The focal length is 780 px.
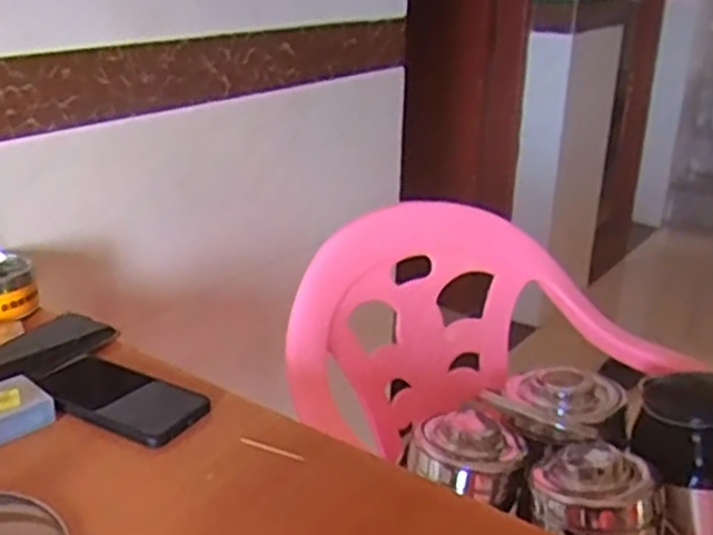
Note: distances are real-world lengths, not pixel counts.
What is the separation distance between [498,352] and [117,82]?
627mm

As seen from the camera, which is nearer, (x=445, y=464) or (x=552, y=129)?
(x=445, y=464)

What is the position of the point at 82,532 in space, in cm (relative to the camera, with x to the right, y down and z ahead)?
(-19.3, 18.7, 53.9)

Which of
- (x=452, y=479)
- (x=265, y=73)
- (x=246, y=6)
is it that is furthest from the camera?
(x=246, y=6)

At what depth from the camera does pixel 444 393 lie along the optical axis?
43.01 inches

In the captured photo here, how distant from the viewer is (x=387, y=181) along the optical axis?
1538mm

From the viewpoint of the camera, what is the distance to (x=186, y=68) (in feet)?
3.443

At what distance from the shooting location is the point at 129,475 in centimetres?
59.8

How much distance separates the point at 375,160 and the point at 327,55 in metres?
0.269

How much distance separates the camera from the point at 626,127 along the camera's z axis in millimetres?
2625

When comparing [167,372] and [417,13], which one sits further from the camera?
[417,13]

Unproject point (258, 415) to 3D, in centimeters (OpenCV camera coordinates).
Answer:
(-8.5, 12.8, 66.9)

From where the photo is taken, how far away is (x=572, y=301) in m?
1.122

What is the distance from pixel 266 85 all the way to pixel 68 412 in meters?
0.692

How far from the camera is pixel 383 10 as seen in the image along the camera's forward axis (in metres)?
1.407

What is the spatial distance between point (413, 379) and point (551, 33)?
45.22 inches

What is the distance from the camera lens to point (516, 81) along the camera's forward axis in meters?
2.173

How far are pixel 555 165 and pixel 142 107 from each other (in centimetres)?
179.8

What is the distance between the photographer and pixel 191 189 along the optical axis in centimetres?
124.6

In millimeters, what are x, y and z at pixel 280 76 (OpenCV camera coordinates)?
(-119, -301, 1218)

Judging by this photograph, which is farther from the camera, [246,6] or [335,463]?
[246,6]

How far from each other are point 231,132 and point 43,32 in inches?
13.20

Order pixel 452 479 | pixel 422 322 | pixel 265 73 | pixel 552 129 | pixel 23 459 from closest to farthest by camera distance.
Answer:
pixel 23 459, pixel 452 479, pixel 422 322, pixel 265 73, pixel 552 129
